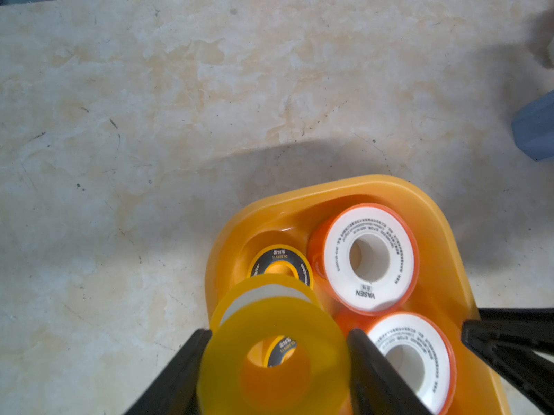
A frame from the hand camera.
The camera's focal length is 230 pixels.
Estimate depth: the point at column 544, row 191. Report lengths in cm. 23.3cm
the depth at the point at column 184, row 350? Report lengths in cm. 7.4cm
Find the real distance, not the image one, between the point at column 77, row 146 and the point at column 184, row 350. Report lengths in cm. 23.3cm
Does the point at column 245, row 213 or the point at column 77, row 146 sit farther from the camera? the point at column 77, row 146
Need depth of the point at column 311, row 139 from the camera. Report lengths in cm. 23.1cm
